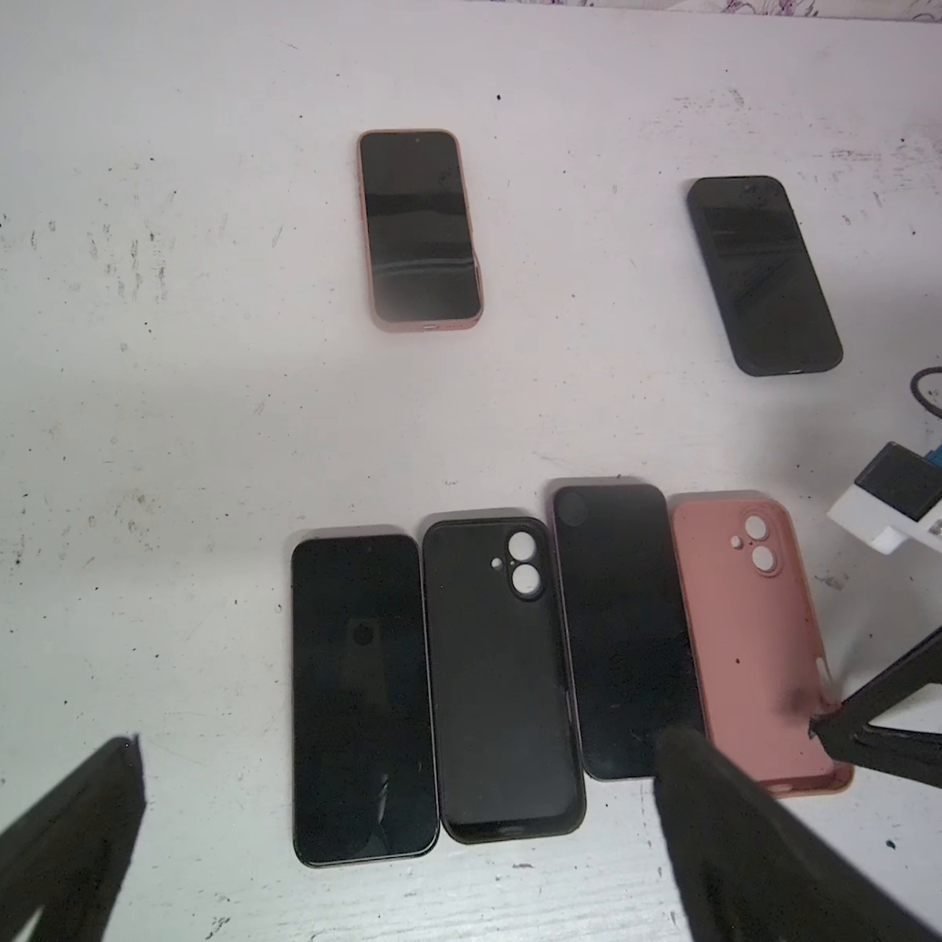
Where would you grab the pink case at (756,639), its left or right side, to pull it in toward the middle of the image?

left

In standard image coordinates, is the x value of the bare dark-screened phone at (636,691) greater than half the image width?

yes

Does the left half of the photo contain less or more of the pink case at (756,639) than the right half?

less

If you guide a person sharing the camera's view toward the bare dark-screened phone by clock directions, with 12 straight ahead, is it closer to 9 o'clock or 3 o'clock?

3 o'clock

